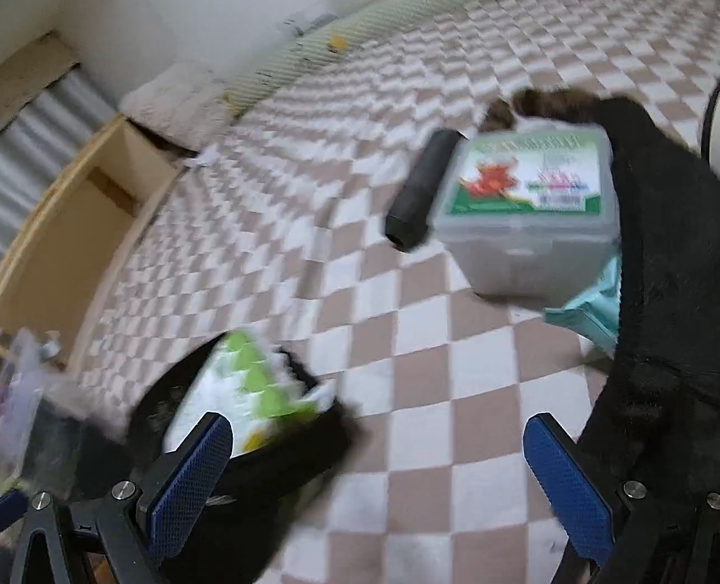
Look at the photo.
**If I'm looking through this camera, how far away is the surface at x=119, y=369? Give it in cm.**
47.9 centimeters from the camera.

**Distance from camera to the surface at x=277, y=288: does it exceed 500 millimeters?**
nope

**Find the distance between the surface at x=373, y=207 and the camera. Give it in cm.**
It's about 32.5 centimeters away.

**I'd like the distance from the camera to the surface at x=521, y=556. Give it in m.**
Looks like 0.115 meters.

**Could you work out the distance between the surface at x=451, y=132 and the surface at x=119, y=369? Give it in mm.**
Best guess: 598 millimeters.

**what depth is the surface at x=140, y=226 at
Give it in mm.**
About 834 millimeters from the camera.

